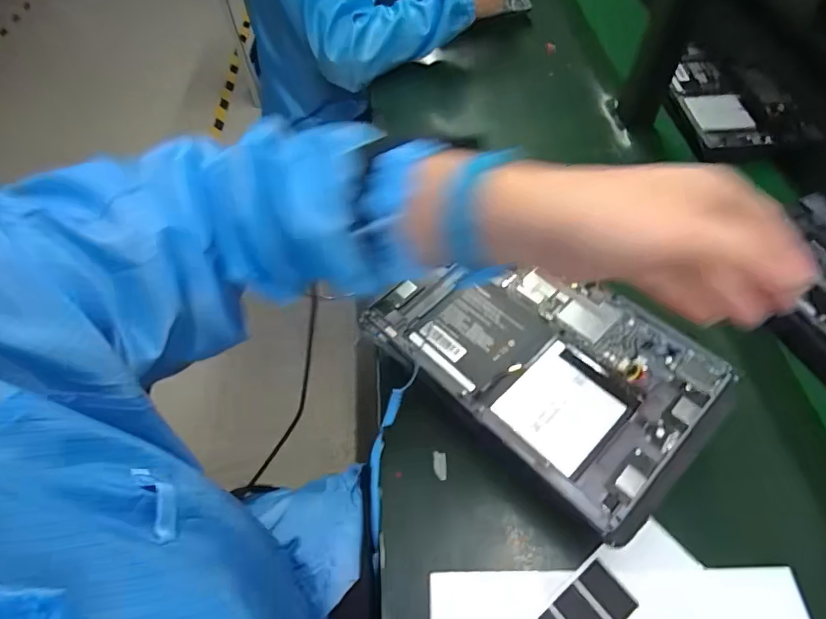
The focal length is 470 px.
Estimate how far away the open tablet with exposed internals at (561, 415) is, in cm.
39.3
